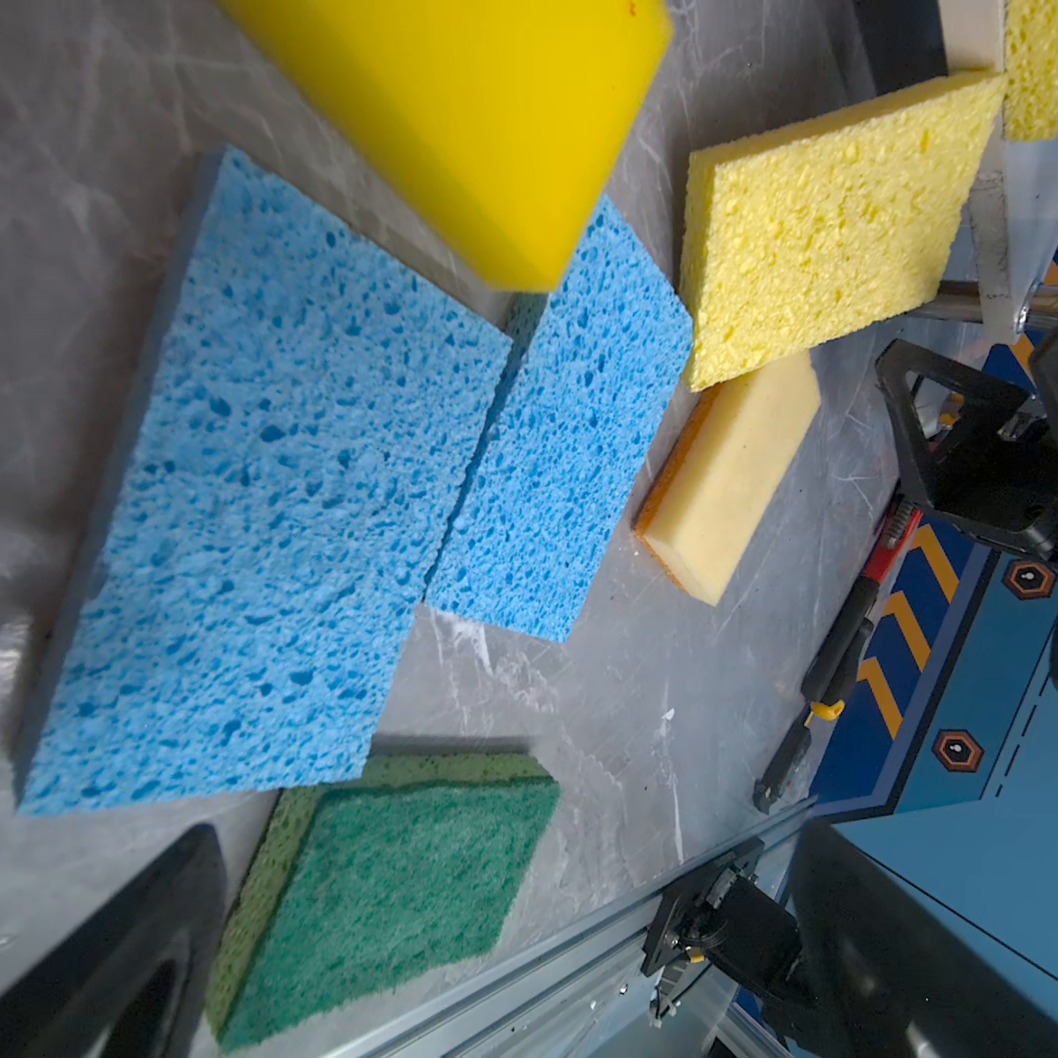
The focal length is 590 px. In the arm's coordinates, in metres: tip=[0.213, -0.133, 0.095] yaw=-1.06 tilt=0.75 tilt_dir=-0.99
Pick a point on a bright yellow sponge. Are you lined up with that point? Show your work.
Bright yellow sponge: pixel (1051, 53)
Spot straight below the gripper: (302, 655)
Gap right in the picture ~ 0.256 m
Gap up in the picture ~ 0.138 m
Picture right, in the arm's axes = (cos(yaw), sin(yaw)) = (cos(-1.06), sin(-1.06)) = (0.489, -0.872)
Picture up, in the arm's axes = (-sin(yaw), cos(yaw)) = (0.872, 0.489)
Move = gap right * picture right + gap up * picture up = 0.256 * (0.489, -0.872) + 0.138 * (0.872, 0.489) = (0.246, -0.156) m
Goal = tip + move = (0.213, -0.133) + (0.246, -0.156) = (0.459, -0.289) m
Length of the move = sqrt(0.246**2 + (-0.156)**2) = 0.291 m
Lined up (within 0.02 m)? 0.291 >= 0.02, so no
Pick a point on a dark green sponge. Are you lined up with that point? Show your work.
Dark green sponge: pixel (392, 857)
Spot straight below the gripper: (302, 655)
Gap right in the picture ~ 0.017 m
Gap up in the picture ~ -0.077 m
Picture right, in the arm's axes = (cos(yaw), sin(yaw)) = (cos(-1.06), sin(-1.06)) = (0.489, -0.872)
Picture up, in the arm's axes = (-sin(yaw), cos(yaw)) = (0.872, 0.489)
Move = gap right * picture right + gap up * picture up = 0.017 * (0.489, -0.872) + (-0.077) * (0.872, 0.489) = (-0.059, -0.052) m
Goal = tip + move = (0.213, -0.133) + (-0.059, -0.052) = (0.154, -0.185) m
Length of the move = sqrt((-0.059)**2 + (-0.052)**2) = 0.079 m
Lined up (within 0.02 m)? 0.079 >= 0.02, so no
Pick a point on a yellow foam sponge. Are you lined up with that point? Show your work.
Yellow foam sponge: pixel (822, 211)
Spot straight below the gripper: (302, 655)
Gap right in the picture ~ 0.191 m
Gap up in the picture ~ 0.093 m
Picture right, in the arm's axes = (cos(yaw), sin(yaw)) = (cos(-1.06), sin(-1.06)) = (0.489, -0.872)
Picture up, in the arm's axes = (-sin(yaw), cos(yaw)) = (0.872, 0.489)
Move = gap right * picture right + gap up * picture up = 0.191 * (0.489, -0.872) + 0.093 * (0.872, 0.489) = (0.174, -0.121) m
Goal = tip + move = (0.213, -0.133) + (0.174, -0.121) = (0.387, -0.254) m
Length of the move = sqrt(0.174**2 + (-0.121)**2) = 0.212 m
Lined up (within 0.02 m)? 0.212 >= 0.02, so no
